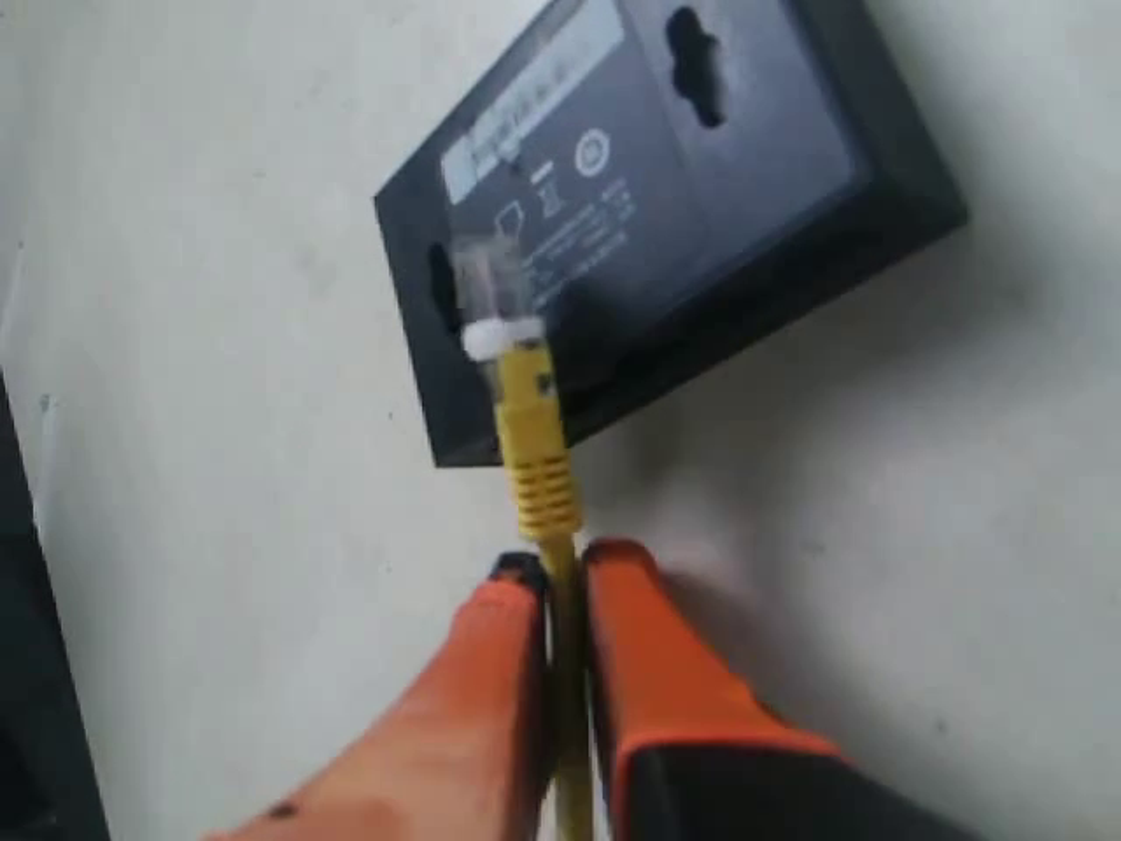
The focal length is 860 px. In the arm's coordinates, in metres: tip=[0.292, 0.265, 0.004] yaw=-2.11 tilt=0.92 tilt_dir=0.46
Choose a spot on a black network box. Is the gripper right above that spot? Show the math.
Black network box: at (703, 167)
Spot straight below the gripper: (663, 615)
Gap right in the picture ~ 0.025 m
Gap up in the picture ~ 0.059 m
Picture right, in the arm's axes = (cos(yaw), sin(yaw)) = (cos(-2.11), sin(-2.11)) = (-0.513, -0.858)
Picture up, in the arm's axes = (-sin(yaw), cos(yaw)) = (0.858, -0.513)
Move = gap right * picture right + gap up * picture up = 0.025 * (-0.513, -0.858) + 0.059 * (0.858, -0.513) = (0.038, -0.052) m
New position = tip + move = (0.292, 0.265) + (0.038, -0.052) = (0.330, 0.213) m
Distance to move = sqrt(0.038**2 + (-0.052)**2) = 0.064 m
Lined up (within 0.02 m)? 0.064 >= 0.02, so no
